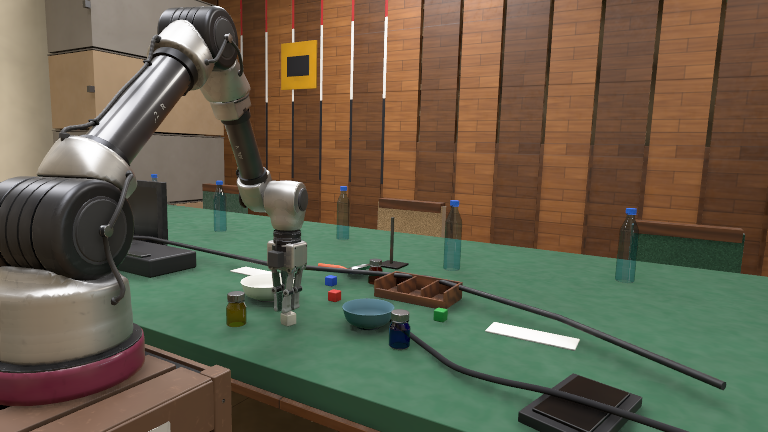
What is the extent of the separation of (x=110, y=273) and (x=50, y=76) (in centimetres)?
449.7

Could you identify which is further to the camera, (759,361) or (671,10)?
(671,10)

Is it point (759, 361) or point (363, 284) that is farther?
point (363, 284)

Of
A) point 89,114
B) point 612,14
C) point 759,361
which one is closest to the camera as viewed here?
point 759,361

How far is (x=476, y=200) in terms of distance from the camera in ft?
13.639

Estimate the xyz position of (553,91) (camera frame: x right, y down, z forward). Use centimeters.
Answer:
(131.9, -96.9, 375.8)

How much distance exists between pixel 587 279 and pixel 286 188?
44.17 inches

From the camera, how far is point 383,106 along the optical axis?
4.520 metres

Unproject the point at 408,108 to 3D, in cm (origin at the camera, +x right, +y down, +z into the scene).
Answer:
(22.3, -97.8, 439.1)

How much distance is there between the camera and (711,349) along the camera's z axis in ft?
3.516

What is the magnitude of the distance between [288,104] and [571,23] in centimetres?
282.6

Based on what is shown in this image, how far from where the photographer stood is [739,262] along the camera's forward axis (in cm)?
220.4

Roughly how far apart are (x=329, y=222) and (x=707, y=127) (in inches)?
130.23

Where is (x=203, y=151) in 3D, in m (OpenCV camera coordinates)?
(-1.789, -0.639, 4.787)

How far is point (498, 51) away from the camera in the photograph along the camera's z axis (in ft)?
12.918

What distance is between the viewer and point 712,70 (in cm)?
324.3

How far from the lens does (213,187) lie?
3.943m

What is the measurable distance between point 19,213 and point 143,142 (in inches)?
7.70

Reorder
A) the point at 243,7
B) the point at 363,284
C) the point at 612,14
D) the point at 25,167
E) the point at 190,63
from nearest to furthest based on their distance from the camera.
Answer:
1. the point at 190,63
2. the point at 363,284
3. the point at 612,14
4. the point at 25,167
5. the point at 243,7

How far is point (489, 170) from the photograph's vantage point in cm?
407.4

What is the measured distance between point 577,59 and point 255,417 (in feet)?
10.749

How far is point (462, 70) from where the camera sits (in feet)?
13.464

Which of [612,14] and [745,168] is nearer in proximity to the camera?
[745,168]
